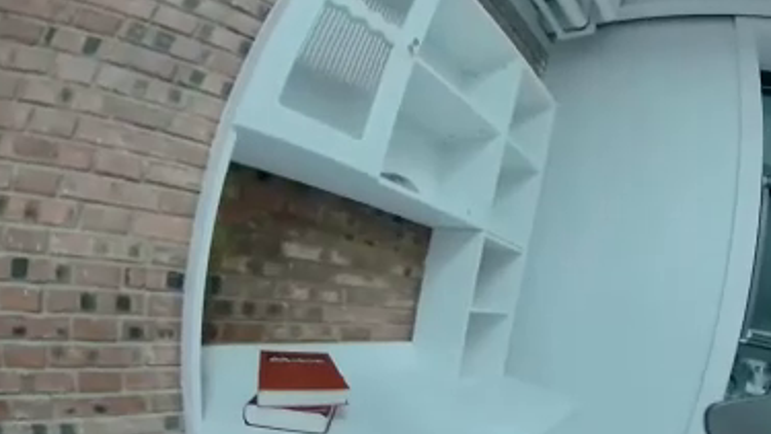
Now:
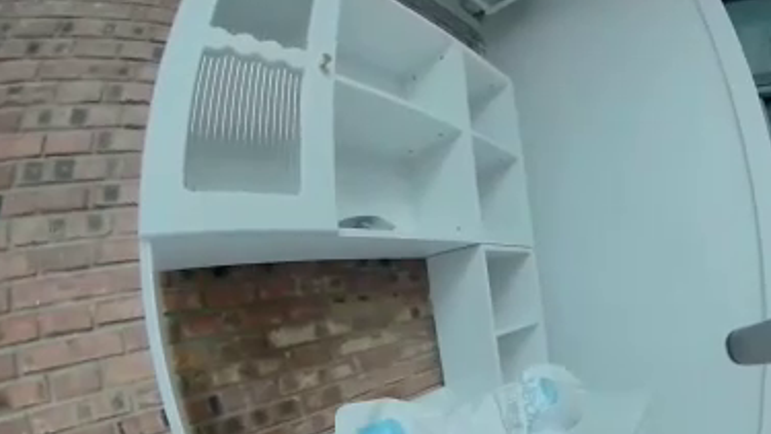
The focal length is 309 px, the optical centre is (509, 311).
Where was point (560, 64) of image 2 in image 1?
[603, 104]
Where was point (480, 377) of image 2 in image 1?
[444, 343]
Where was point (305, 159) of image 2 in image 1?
[373, 114]
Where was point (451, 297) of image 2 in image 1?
[442, 268]
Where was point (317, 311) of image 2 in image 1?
[328, 239]
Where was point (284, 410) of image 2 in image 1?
[271, 310]
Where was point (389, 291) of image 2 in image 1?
[392, 244]
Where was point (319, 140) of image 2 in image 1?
[388, 104]
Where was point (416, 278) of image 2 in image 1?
[418, 242]
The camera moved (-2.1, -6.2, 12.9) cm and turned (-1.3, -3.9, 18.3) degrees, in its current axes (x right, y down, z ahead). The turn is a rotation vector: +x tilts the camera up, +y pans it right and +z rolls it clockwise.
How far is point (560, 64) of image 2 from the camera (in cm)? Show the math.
Match in image 1: (603, 104)
Lens distortion: too large to triangulate
Estimated depth ≈ 115.4 cm
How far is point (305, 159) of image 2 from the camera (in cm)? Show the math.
Match in image 1: (373, 114)
Lens distortion: too large to triangulate
Estimated depth ≈ 42.0 cm
